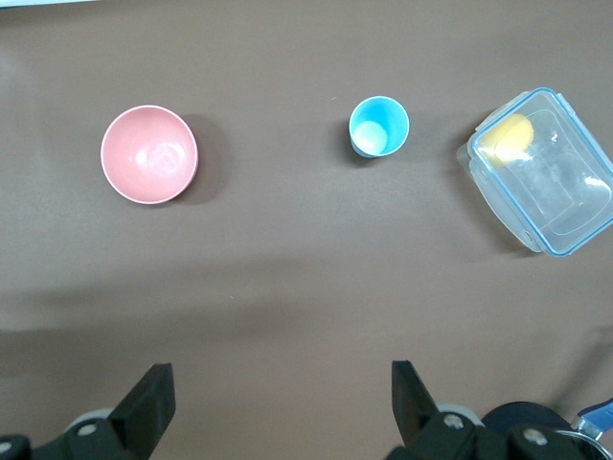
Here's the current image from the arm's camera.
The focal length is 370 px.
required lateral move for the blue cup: Right.
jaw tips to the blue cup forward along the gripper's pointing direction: 39.2 cm.
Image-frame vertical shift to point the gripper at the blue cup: Up.
